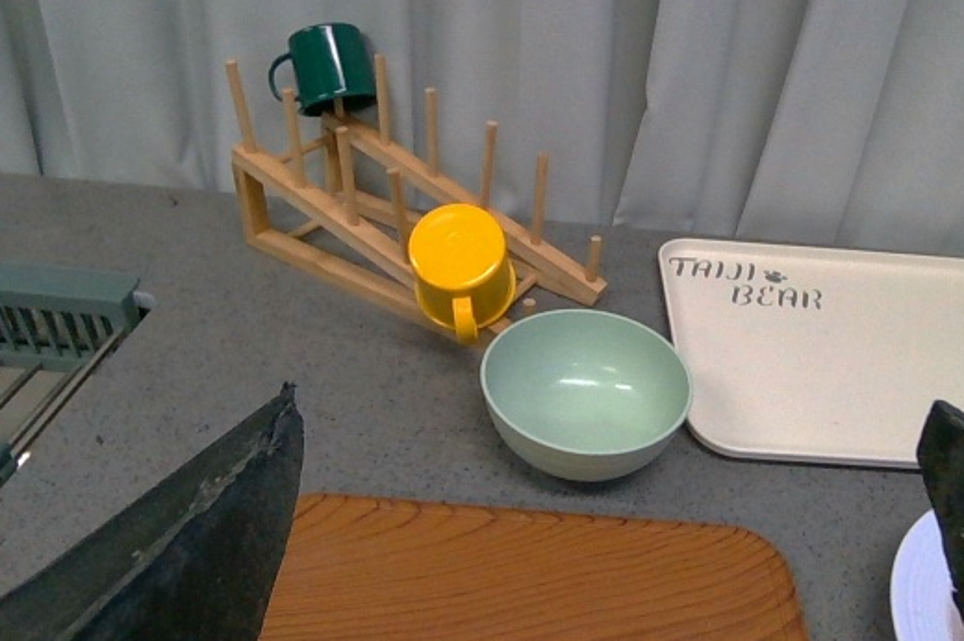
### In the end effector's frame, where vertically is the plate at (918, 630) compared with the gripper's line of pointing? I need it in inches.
down: 10.6

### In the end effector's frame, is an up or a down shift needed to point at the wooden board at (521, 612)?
down

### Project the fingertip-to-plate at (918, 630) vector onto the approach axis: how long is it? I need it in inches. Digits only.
6.1

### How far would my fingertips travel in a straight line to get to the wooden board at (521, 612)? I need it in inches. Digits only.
12.7

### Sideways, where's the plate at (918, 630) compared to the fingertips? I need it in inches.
right: 7.2

